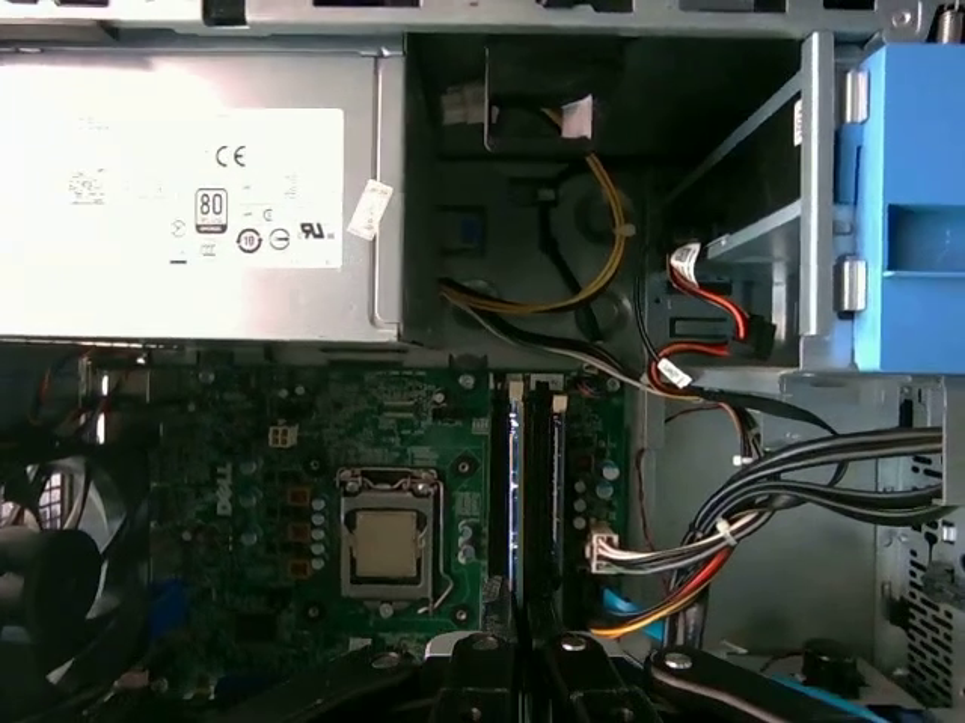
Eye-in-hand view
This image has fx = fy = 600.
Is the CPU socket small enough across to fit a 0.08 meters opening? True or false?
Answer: True
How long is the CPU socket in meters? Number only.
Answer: 0.065
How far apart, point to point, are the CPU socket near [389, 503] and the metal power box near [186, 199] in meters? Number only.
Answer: 0.180
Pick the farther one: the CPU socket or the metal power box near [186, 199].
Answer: CPU socket
